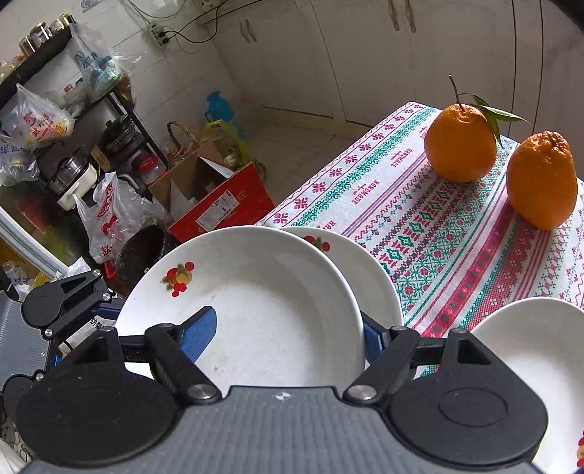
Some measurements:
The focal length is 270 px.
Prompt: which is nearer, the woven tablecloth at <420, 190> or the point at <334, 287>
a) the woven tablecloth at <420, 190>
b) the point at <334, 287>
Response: b)

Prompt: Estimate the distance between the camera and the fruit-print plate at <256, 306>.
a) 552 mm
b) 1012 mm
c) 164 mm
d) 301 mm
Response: c)

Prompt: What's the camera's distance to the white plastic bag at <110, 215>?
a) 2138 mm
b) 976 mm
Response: b)

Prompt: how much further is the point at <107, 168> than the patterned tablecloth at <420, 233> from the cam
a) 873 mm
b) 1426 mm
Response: a)

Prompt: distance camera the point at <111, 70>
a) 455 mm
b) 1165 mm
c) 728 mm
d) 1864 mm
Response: c)

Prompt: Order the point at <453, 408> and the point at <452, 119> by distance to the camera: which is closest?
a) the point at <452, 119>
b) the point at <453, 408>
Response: b)

